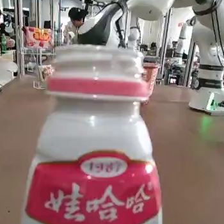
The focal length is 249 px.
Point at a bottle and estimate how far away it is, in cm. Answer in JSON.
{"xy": [90, 200], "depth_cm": 7.6}
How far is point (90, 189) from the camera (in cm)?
7.6
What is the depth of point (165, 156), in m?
0.65
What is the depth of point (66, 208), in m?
0.08
